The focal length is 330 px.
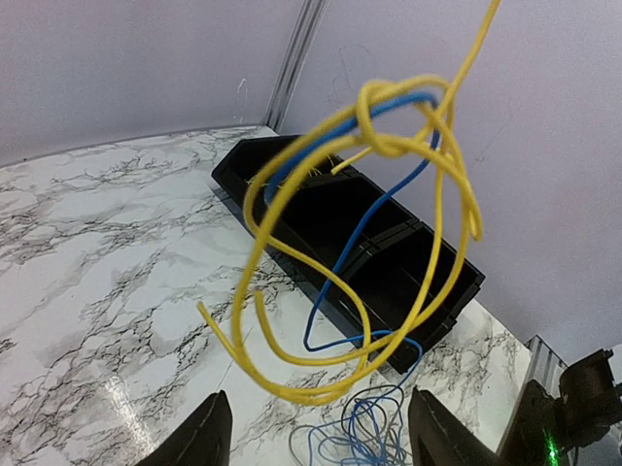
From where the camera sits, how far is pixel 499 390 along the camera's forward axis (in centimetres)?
35.6

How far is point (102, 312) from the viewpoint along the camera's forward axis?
26.8cm

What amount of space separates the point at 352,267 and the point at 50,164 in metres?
0.470

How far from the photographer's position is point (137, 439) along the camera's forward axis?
0.200m

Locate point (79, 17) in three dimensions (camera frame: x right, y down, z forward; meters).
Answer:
(-0.347, -0.323, 0.315)

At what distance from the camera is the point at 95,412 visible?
20.0cm

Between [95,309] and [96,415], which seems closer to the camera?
[96,415]

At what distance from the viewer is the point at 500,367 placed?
1.278 feet

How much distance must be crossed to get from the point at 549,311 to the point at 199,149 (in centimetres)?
67.1

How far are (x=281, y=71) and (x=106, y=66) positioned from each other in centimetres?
38.5

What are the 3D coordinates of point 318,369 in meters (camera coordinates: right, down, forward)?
(0.001, 0.129, 0.311)

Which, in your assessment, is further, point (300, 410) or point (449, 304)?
point (449, 304)

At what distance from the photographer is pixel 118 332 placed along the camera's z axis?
0.260 metres

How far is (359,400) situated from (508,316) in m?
0.364

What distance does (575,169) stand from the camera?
37.6cm

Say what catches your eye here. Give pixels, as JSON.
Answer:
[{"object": "blue cable", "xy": [348, 248]}]

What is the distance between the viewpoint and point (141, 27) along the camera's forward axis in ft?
1.307

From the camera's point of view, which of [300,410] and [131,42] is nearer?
[300,410]
